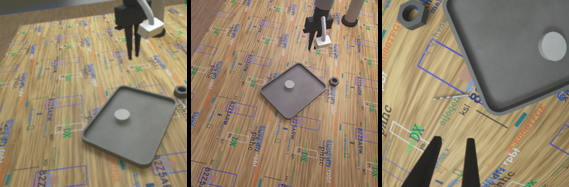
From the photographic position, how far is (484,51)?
0.195m

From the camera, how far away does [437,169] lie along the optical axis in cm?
25.5

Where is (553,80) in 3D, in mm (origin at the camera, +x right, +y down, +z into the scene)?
(119, -19, 203)

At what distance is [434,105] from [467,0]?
16.0 cm

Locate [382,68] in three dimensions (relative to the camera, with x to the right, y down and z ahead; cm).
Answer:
(-15.1, -4.1, 20.5)

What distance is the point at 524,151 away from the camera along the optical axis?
24.1 centimetres

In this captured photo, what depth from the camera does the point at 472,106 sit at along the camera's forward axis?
0.219 metres

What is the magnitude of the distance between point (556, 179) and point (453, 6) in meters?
0.390

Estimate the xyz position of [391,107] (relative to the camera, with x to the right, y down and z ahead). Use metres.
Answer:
(-0.142, 0.024, 0.223)

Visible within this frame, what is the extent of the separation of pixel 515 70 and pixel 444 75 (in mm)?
102

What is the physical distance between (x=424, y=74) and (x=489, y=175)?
21.9 cm

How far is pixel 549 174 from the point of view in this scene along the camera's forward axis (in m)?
0.259

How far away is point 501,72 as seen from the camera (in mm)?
202

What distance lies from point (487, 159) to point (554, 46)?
0.213 metres

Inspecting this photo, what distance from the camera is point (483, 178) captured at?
26.0 centimetres

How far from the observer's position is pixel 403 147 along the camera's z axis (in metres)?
0.243

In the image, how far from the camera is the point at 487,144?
9.32 inches
